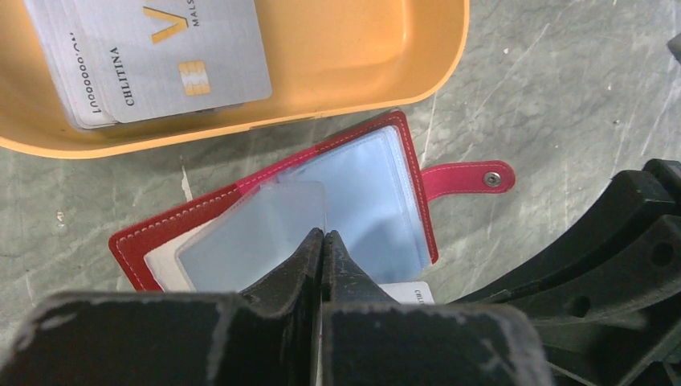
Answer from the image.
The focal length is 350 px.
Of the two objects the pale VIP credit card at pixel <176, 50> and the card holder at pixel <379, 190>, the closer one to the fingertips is the card holder.
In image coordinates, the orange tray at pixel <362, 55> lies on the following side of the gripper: right.
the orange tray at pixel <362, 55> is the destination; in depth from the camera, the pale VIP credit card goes farther
